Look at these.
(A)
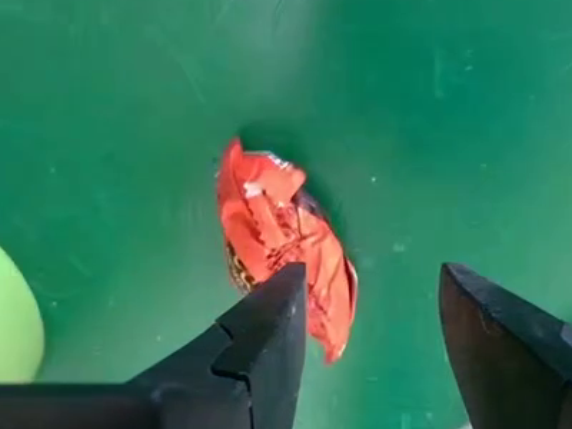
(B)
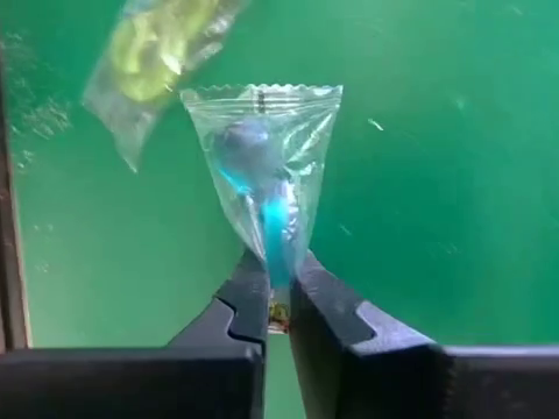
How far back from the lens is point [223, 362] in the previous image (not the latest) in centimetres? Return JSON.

{"answer_cm": 6.5}

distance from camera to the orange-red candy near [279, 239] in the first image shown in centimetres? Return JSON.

{"answer_cm": 13.2}

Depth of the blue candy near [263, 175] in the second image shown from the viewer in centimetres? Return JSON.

{"answer_cm": 10.1}

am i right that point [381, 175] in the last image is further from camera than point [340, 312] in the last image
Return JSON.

{"answer": true}

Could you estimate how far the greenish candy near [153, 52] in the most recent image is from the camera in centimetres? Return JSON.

{"answer_cm": 11.5}

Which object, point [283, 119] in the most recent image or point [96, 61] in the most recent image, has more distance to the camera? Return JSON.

{"answer": "point [96, 61] in the most recent image"}

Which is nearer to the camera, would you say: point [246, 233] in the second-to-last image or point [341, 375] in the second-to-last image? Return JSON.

{"answer": "point [246, 233] in the second-to-last image"}

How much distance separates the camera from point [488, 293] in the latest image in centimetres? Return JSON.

{"answer_cm": 9.7}

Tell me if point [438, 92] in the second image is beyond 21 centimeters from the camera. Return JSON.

{"answer": false}

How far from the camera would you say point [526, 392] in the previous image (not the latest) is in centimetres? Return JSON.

{"answer_cm": 6.5}

